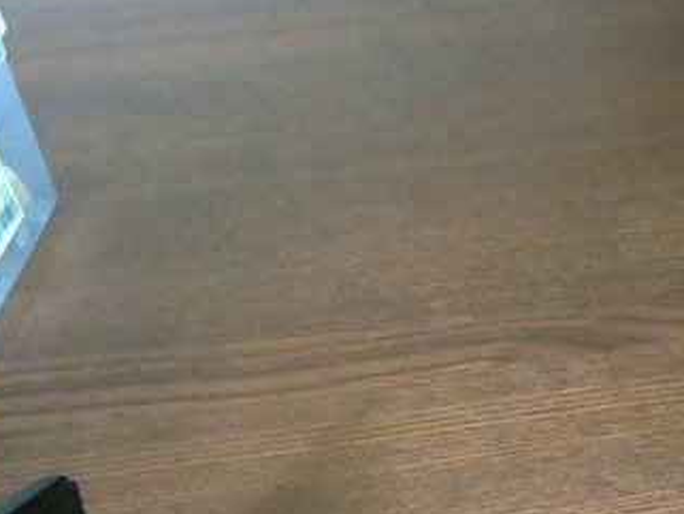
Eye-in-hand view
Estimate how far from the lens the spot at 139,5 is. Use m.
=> 0.545 m.
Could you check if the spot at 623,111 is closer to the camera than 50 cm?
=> Yep.
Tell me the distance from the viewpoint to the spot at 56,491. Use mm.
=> 92 mm.
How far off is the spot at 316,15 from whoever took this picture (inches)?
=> 20.1 in.
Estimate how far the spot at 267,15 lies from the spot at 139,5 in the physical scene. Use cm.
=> 10.5 cm.
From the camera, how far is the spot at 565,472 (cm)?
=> 24.1 cm.
